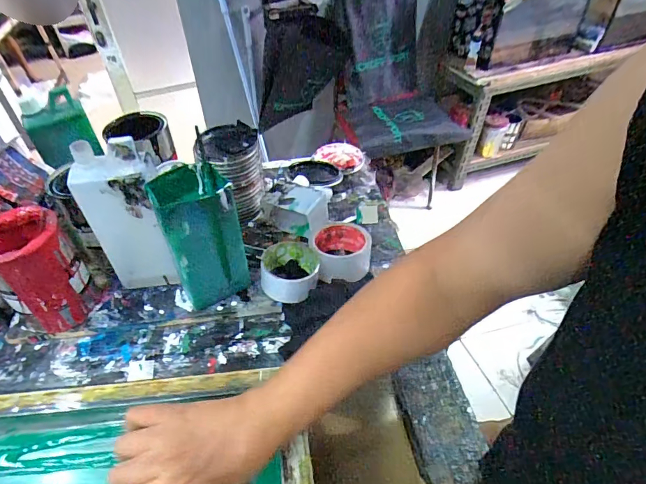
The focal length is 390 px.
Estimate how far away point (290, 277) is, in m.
0.552
